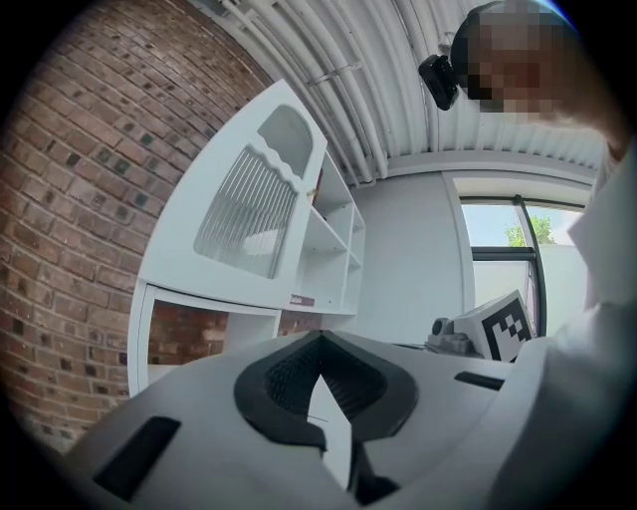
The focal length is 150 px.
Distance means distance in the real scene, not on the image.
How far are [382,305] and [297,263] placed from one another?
3.314ft

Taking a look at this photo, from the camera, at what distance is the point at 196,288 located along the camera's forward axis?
0.19 metres

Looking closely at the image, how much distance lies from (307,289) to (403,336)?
33.07 inches

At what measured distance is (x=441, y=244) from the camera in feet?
3.38

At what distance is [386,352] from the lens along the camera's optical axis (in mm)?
72

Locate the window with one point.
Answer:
(498, 228)

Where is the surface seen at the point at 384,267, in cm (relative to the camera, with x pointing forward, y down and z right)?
(121.2, 10.4, 55.9)

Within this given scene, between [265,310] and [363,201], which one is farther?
[363,201]

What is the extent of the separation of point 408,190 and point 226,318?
173.9 cm

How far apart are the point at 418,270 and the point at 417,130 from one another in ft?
4.41

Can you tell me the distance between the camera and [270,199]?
1.059ft

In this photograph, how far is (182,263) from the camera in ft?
0.57

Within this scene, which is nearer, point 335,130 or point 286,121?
point 286,121

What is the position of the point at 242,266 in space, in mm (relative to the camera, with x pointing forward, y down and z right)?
(268, 21, -145)

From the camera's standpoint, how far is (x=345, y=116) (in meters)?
0.84

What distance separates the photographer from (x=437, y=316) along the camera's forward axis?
896 mm

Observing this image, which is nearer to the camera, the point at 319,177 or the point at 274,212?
the point at 274,212

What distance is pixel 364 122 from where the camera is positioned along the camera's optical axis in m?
0.84
